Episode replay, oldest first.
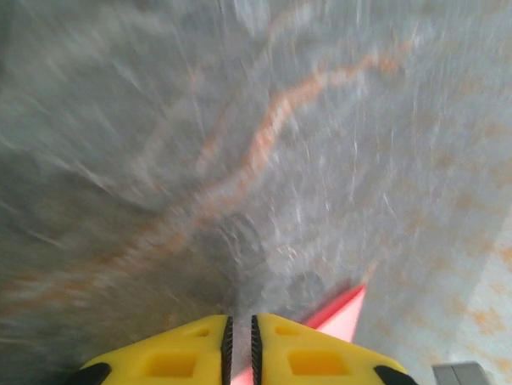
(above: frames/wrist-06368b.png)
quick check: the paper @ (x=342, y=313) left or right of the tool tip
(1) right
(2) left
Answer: 1
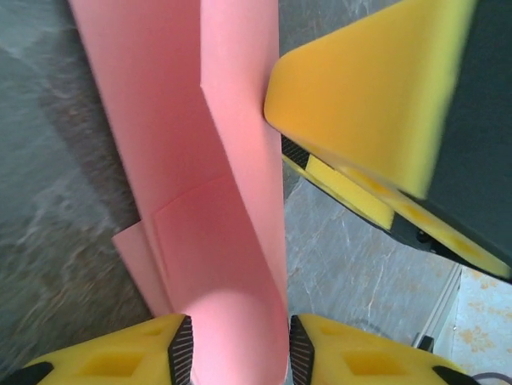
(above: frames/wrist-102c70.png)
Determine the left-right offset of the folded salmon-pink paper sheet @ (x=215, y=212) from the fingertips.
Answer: 0.8cm left
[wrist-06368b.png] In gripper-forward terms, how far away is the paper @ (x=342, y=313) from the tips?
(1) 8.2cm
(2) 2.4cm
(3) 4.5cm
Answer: 3
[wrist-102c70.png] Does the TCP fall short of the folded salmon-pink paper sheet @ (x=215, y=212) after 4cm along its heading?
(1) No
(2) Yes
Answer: 1
